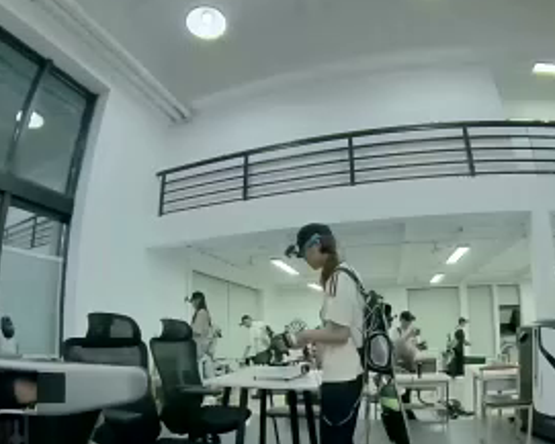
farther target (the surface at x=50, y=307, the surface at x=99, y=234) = surface at x=99, y=234
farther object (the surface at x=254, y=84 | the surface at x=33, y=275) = surface at x=254, y=84
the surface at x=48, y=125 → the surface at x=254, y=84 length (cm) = 296
